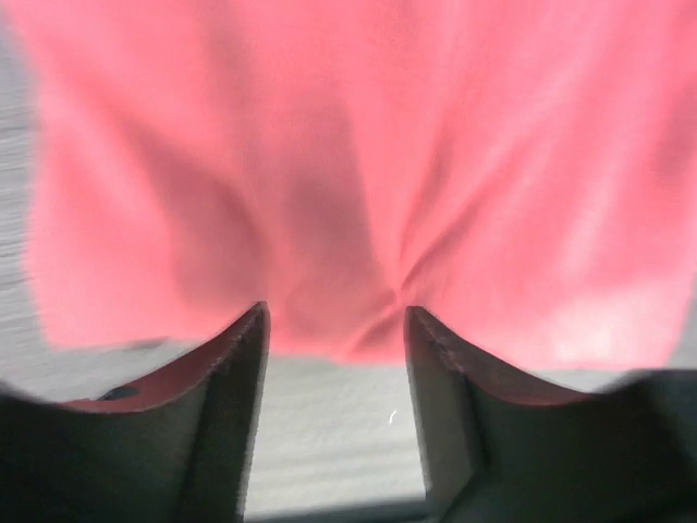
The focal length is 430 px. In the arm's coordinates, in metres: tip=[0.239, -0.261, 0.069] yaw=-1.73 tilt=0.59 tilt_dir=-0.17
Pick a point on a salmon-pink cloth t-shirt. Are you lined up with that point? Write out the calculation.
Salmon-pink cloth t-shirt: at (344, 163)
Going straight down, the gripper lands at: (340, 269)
Offset right in the image ≈ 0.002 m
Offset up in the image ≈ 0.049 m
Image right, in the arm's axes = (cos(yaw), sin(yaw)) = (cos(-1.73), sin(-1.73)) = (-0.159, -0.987)
Image up, in the arm's axes = (-sin(yaw), cos(yaw)) = (0.987, -0.159)
Move = offset right · image right + offset up · image up = 0.002 · (-0.159, -0.987) + 0.049 · (0.987, -0.159) = (0.048, -0.010) m
Target = tip + move = (0.239, -0.261) + (0.048, -0.010) = (0.287, -0.271) m
Length of the move = √(0.048² + (-0.010)²) = 0.049 m
Lined up (within 0.02 m)? 0.049 ≥ 0.02, so no
